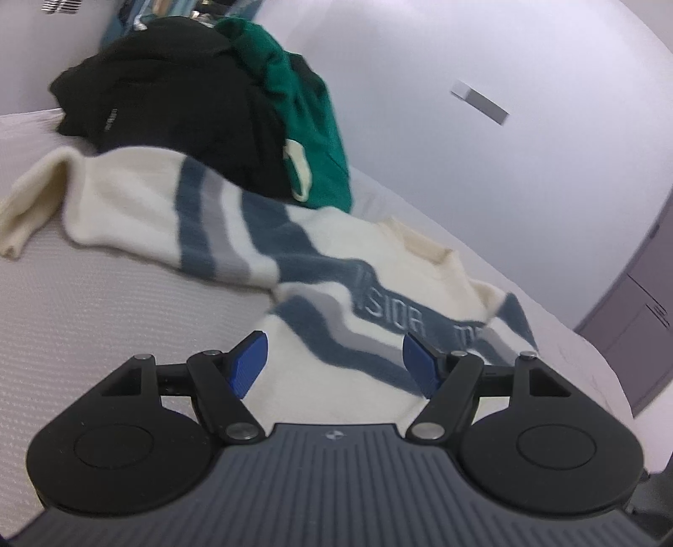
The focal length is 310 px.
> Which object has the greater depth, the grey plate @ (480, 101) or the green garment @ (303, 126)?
grey plate
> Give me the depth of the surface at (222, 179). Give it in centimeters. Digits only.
38.4
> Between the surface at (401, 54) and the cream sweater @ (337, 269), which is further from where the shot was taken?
surface at (401, 54)
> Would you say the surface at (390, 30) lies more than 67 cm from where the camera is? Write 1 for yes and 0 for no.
1
